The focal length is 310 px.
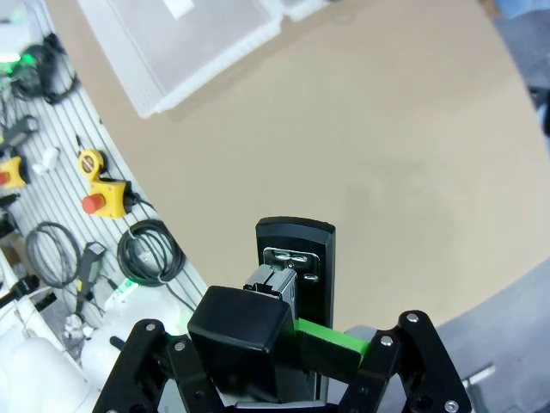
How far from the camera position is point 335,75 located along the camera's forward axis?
0.38m

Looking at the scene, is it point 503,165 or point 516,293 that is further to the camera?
point 516,293

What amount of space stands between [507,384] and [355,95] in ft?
7.35

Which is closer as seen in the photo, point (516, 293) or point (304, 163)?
point (304, 163)

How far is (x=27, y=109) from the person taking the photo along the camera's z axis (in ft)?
2.00

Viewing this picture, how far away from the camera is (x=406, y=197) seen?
16.01 inches

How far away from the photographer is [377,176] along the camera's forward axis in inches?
15.98

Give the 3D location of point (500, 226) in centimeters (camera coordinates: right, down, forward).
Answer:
(34.5, 2.3, 39.1)

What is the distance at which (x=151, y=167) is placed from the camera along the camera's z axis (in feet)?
1.49

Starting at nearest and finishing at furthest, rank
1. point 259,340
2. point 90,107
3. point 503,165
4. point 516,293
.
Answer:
point 259,340 → point 503,165 → point 90,107 → point 516,293

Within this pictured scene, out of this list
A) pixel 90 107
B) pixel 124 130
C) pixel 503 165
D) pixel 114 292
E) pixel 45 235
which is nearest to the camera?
pixel 503 165

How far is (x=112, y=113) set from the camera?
0.44 metres

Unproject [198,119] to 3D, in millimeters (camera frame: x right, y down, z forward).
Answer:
(-109, -132, 422)

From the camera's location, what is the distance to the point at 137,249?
2.098ft

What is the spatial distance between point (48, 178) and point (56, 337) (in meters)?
0.47

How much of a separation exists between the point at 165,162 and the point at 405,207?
1.170 feet

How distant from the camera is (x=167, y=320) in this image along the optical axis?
0.63m

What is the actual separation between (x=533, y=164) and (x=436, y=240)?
0.660ft

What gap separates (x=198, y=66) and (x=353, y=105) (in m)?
0.22

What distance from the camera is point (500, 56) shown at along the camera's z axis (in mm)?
321

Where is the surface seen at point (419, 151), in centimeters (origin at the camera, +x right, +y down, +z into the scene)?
(19.4, -8.2, 38.5)

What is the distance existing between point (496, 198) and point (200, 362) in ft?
1.50
